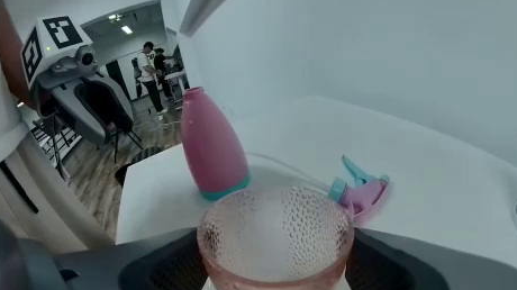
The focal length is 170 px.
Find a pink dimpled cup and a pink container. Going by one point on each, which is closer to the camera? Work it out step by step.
Pink dimpled cup: pixel (273, 246), depth ≈ 10.0 cm
Pink container: pixel (216, 159), depth ≈ 20.4 cm
Compare the depths: 10.0 < 20.4
Closer: pink dimpled cup
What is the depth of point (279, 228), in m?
0.101
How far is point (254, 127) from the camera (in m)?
0.422
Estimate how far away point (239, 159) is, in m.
0.232
